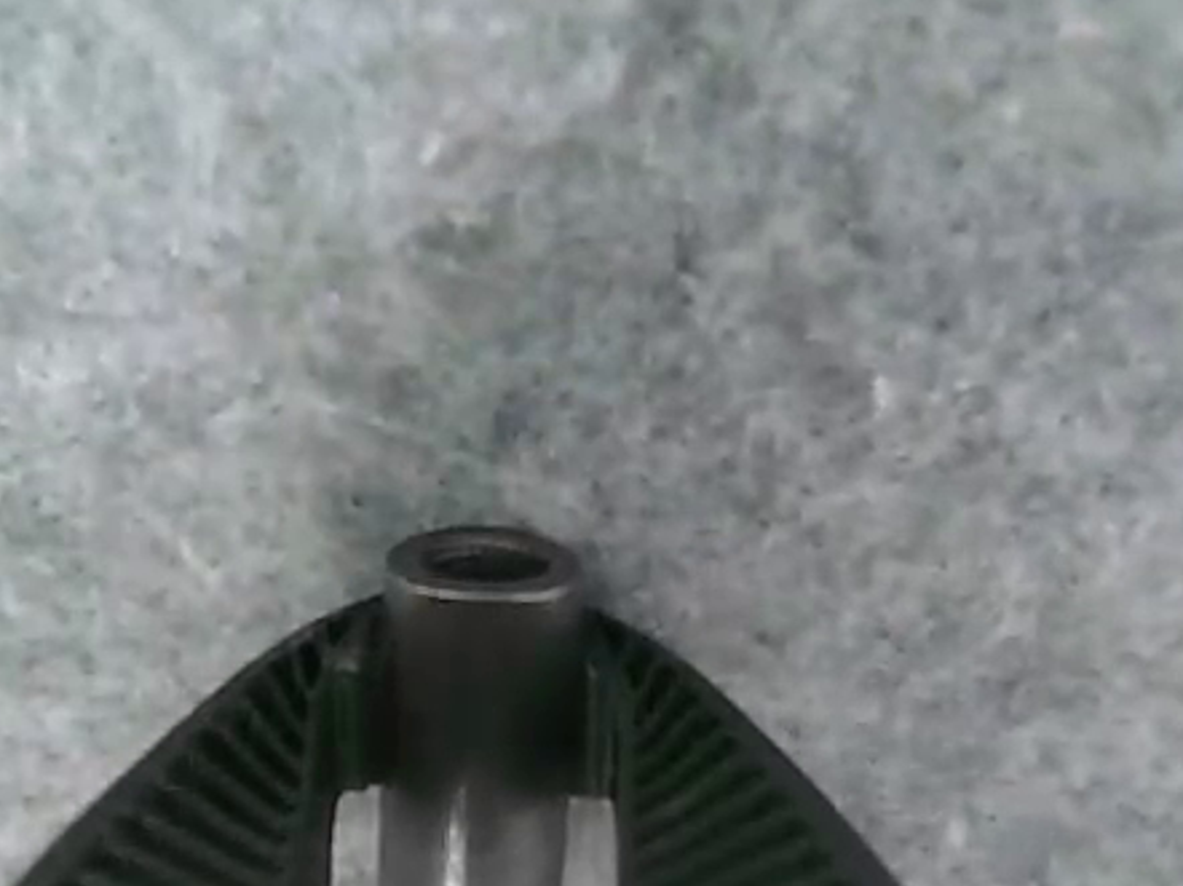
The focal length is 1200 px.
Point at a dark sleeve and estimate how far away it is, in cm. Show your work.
Position in the image: (475, 740)
Opposite edges: (367, 728), (589, 736)
Size in the image = √((589 - 367)² + (736 - 728)²) = 222 px
Real size ≈ 2.1 cm
Depth = focal length · real size / size in the image = 1200 · 2.1 / 222 = 11.4 cm
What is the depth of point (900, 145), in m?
0.107
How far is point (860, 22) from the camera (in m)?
0.104
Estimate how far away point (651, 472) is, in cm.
11.6
